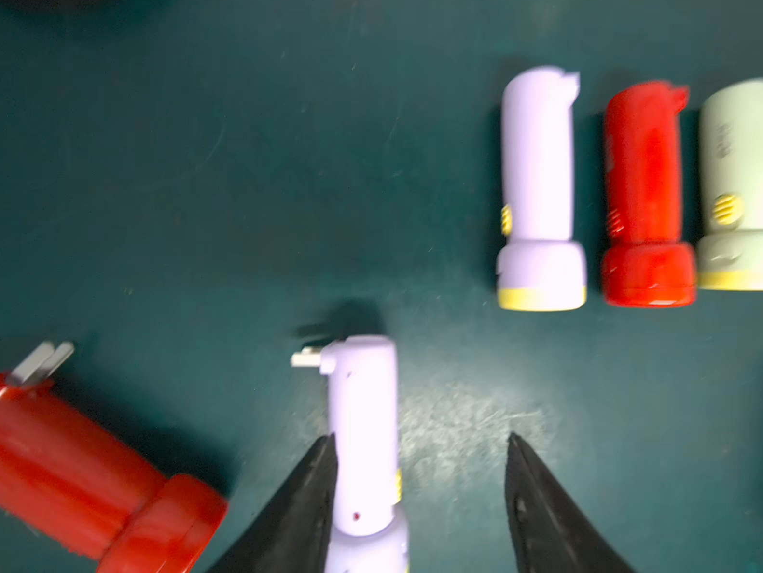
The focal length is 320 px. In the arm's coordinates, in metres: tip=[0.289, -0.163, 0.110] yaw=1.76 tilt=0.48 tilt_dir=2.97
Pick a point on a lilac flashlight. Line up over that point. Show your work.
Lilac flashlight: at (364, 434)
Where the gripper would land: (397, 375)
Gap right in the picture ≈ -0.018 m
Gap up in the picture ≈ -0.024 m
Picture right, in the arm's axes = (cos(yaw), sin(yaw)) = (cos(1.76), sin(1.76)) = (-0.188, 0.982)
Picture up, in the arm's axes = (-sin(yaw), cos(yaw)) = (-0.982, -0.188)
Move = gap right × picture right + gap up × picture up = -0.018 × (-0.188, 0.982) + (-0.024) × (-0.982, -0.188) = (0.027, -0.013) m
New position = tip + move = (0.289, -0.163) + (0.027, -0.013) = (0.316, -0.176) m
Length of the move = √(0.027² + (-0.013)²) = 0.030 m
Lined up before moving (within 0.02 m)? 0.030 ≥ 0.02, so no
